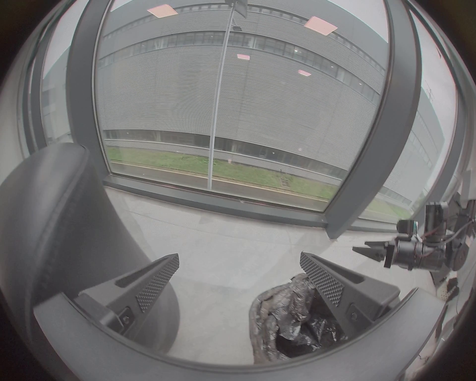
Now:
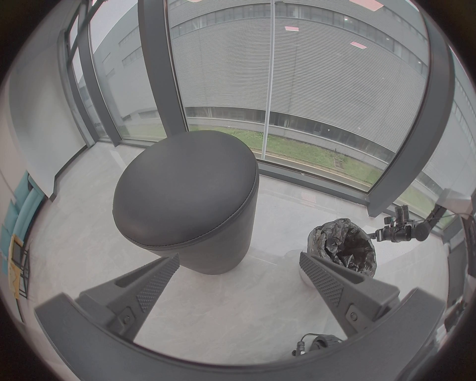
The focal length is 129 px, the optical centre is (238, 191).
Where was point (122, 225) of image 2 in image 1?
out of view
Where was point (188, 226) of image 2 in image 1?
out of view
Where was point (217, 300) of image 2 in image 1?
out of view
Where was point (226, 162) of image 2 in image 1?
out of view
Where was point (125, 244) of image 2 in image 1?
out of view
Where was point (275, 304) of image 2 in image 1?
out of view
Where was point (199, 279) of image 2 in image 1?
out of view
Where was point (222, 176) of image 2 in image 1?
out of view
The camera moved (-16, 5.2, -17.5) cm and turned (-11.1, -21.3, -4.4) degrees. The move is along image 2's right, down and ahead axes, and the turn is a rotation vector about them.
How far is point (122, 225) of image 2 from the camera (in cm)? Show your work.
In image 1: out of view, so can't triangulate
Estimated depth ≈ 15.2 cm
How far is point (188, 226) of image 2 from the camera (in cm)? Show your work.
In image 1: out of view, so can't triangulate
Estimated depth ≈ 15.5 cm
